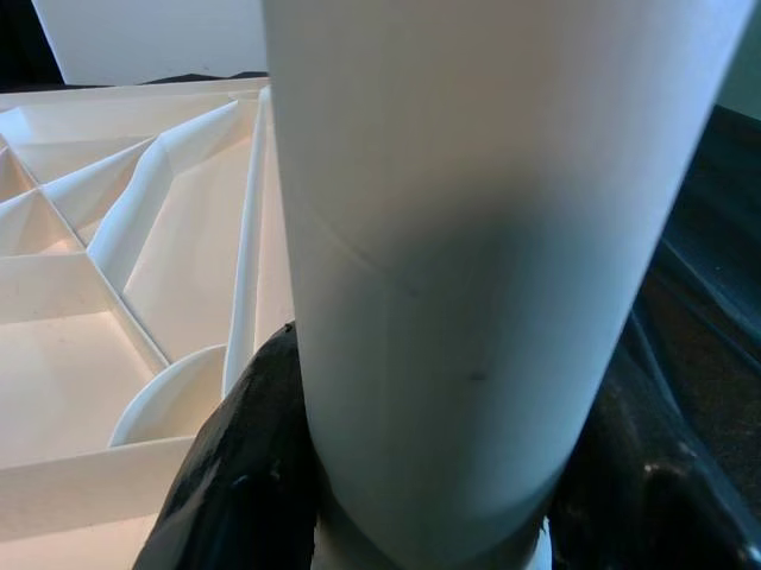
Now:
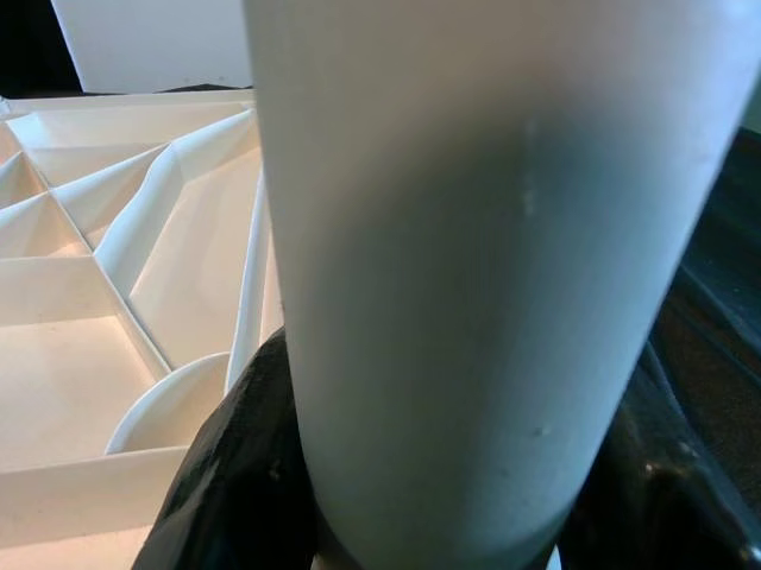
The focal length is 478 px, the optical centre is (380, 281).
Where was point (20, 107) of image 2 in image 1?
[2, 102]
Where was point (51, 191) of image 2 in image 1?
[40, 188]
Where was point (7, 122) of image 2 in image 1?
out of view
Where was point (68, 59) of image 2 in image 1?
[48, 52]
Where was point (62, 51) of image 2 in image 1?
[42, 43]
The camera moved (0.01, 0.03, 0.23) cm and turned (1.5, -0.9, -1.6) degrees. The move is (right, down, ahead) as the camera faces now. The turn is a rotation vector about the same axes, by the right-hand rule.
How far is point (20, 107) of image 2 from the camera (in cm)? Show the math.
In image 1: (2, 102)
Lens distortion: small
Corrected for the turn = (2, 102) rotated by (-1.5, 0.9, 1.6) degrees = (22, 108)
Disparity in x = 22 - 20 = 2 px, too small to triangulate
Estimated depth ~ 37.9 cm
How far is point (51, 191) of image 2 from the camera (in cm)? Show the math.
In image 1: (40, 188)
Lens distortion: small
Corrected for the turn = (40, 188) rotated by (-1.5, 0.9, 1.6) degrees = (55, 193)
Disparity in x = 55 - 51 = 4 px, too small to triangulate
Estimated depth ~ 22.7 cm
